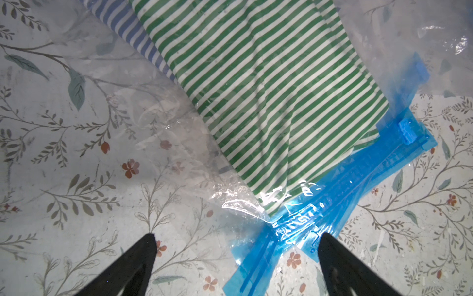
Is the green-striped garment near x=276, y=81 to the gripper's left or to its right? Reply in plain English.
That's right.

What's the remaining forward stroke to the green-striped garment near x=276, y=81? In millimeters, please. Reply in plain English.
119 mm more.

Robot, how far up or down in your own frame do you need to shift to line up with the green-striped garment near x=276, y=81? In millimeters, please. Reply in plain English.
67 mm up in the tool frame.

